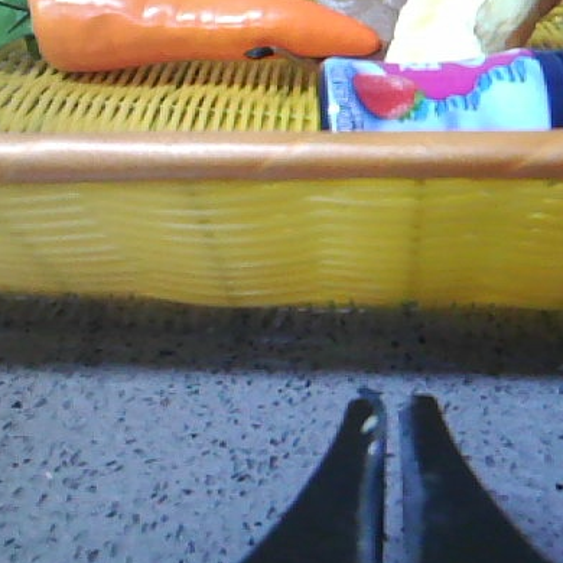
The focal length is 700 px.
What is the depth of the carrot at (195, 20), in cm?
27.7
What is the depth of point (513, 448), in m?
0.161
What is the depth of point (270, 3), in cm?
28.4
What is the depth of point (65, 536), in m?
0.144
